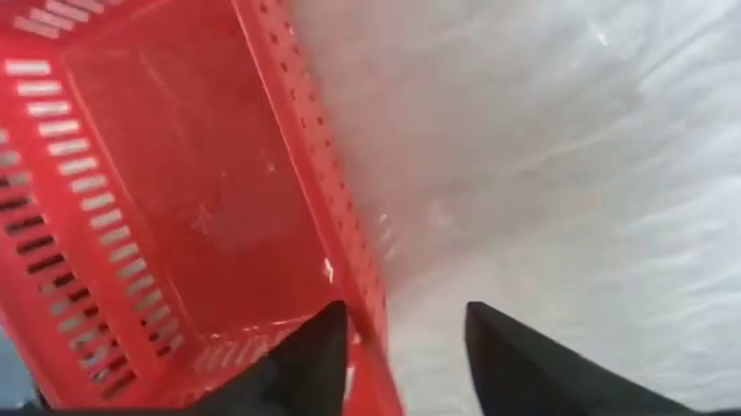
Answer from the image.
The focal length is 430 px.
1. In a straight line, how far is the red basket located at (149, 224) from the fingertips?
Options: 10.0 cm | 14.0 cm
14.0 cm
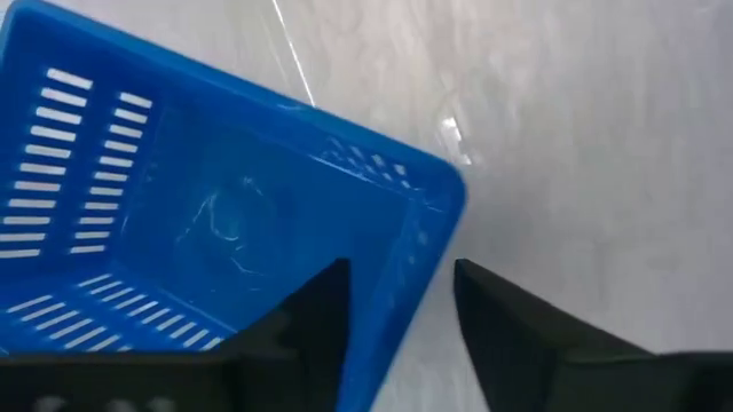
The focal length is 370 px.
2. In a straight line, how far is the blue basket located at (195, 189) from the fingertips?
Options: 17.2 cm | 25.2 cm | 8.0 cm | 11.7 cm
11.7 cm
